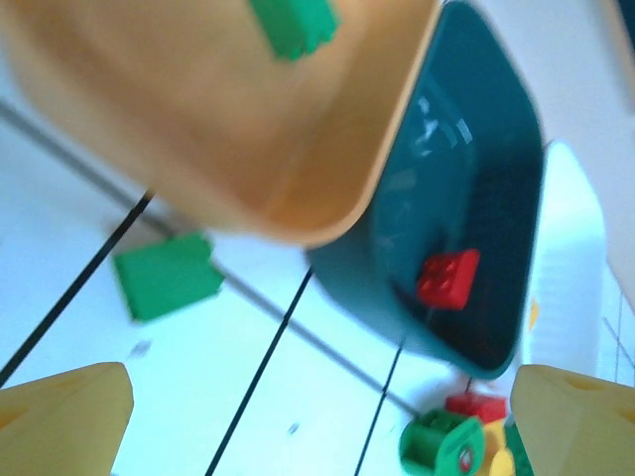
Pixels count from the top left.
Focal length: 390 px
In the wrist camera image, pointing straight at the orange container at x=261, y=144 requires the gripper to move up.
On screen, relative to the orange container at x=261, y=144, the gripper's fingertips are lower.
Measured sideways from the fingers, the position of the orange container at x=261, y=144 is 33 millimetres left.
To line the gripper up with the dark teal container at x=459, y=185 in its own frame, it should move 129 millimetres right and 43 millimetres down.
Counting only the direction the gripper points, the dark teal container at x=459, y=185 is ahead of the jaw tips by 276 millimetres.
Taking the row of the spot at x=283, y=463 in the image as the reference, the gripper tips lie above it.
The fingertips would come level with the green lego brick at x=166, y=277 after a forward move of 76 millimetres.
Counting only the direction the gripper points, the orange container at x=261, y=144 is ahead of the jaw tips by 156 millimetres.
